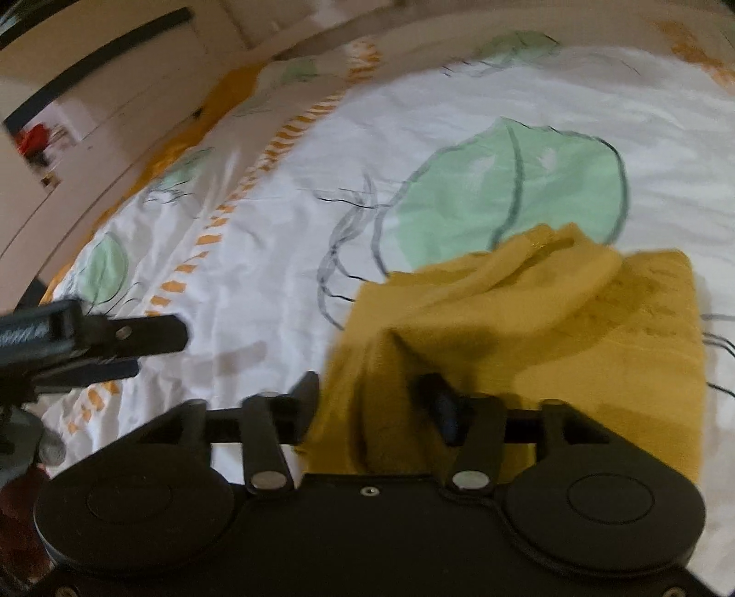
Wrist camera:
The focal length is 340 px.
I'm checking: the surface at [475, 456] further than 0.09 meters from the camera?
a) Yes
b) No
b)
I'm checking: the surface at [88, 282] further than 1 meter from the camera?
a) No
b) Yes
a)
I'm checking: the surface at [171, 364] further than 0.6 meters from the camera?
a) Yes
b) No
b)
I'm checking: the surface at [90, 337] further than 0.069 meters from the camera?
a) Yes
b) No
a)
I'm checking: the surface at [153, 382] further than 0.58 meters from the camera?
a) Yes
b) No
b)
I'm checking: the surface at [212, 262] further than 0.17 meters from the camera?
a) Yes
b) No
a)
